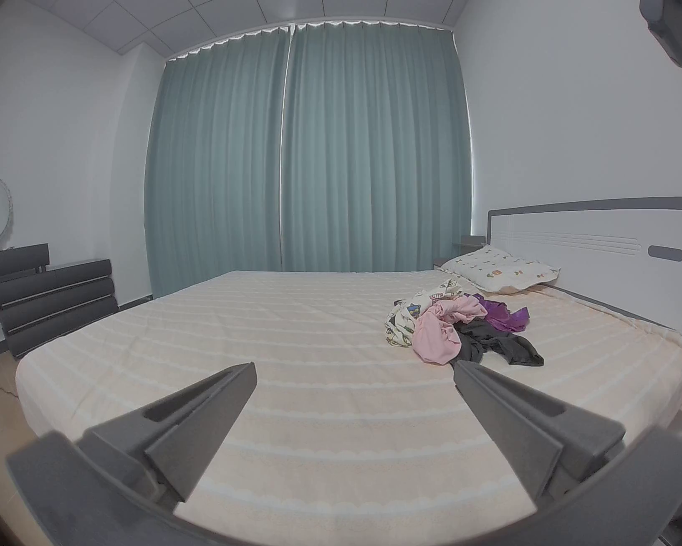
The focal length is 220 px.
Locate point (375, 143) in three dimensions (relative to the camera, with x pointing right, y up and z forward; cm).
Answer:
(28.6, 109.5, 163.1)

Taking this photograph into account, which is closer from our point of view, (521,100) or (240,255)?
(521,100)

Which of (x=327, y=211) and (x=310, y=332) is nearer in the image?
(x=310, y=332)

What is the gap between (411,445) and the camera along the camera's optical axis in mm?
253

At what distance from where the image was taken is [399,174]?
1.682 metres

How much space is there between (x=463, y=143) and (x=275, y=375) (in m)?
2.170

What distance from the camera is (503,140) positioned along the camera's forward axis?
111.6 centimetres

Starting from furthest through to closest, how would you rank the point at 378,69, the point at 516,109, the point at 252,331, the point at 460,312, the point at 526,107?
the point at 378,69, the point at 516,109, the point at 526,107, the point at 252,331, the point at 460,312

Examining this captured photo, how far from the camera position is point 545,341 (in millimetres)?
440

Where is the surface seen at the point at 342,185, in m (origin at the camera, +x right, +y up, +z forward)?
(0.011, 0.731, 1.725)

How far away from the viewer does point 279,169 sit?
171.6 cm

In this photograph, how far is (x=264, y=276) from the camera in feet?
4.552

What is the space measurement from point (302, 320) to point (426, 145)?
1.775 m

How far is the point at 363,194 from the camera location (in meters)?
1.732

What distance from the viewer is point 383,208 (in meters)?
1.750

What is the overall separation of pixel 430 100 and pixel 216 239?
236.8cm

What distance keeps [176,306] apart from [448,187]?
206.8cm

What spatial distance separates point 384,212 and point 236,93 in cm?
185.0

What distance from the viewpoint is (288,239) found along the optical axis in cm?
184.4

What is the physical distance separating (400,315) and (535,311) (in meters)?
0.578

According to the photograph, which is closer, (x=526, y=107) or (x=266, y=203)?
(x=526, y=107)

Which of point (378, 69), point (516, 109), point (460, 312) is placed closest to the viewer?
point (460, 312)

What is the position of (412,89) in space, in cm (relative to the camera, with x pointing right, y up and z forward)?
(62.4, 164.4, 149.4)
